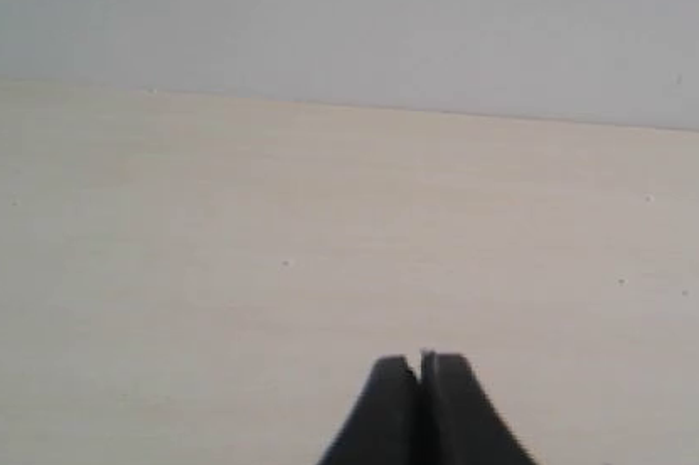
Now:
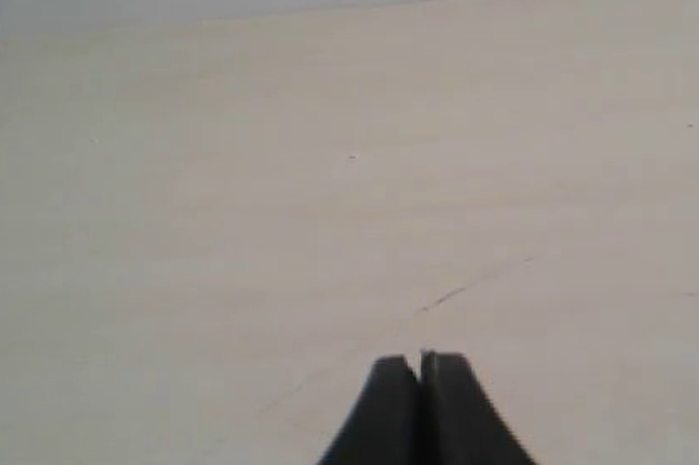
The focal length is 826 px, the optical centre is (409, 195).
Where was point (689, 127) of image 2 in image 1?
[621, 283]
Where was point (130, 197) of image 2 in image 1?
[45, 272]
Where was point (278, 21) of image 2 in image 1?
[231, 104]
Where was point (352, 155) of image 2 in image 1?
[286, 261]
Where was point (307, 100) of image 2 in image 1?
[248, 193]
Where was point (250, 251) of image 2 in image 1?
[164, 352]
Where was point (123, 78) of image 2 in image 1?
[60, 138]
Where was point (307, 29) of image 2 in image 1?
[259, 117]
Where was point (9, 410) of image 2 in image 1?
out of view
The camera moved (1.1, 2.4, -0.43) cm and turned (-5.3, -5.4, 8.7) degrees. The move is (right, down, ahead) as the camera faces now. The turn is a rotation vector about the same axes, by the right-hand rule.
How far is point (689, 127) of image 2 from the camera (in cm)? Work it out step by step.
In image 1: (621, 283)
Lens distortion: small
Corrected for the turn = (621, 283) rotated by (5.3, 5.4, -8.7) degrees = (711, 168)
Shift in y = 168 - 127 = 41 px
Pixels from centre = 168 - 195 = -27 px
Depth = (focal length * move down - pixels from centre * move ahead) / shift = (826 * 2.4 - (-27) * (-0.43)) / 41 = (1982.4 - 11.61) / 41 = 1970.79 / 41 = 48.1 cm
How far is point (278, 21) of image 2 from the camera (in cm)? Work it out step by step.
In image 1: (231, 104)
Lens distortion: small
Corrected for the turn = (231, 104) rotated by (5.3, 5.4, -8.7) degrees = (292, 50)
Shift in y = 50 - 21 = 29 px
Pixels from centre = 50 - 195 = -145 px
Depth = (focal length * move down - pixels from centre * move ahead) / shift = (826 * 2.4 - (-145) * (-0.43)) / 29 = (1982.4 - 62.35) / 29 = 1920.05 / 29 = 66.2 cm
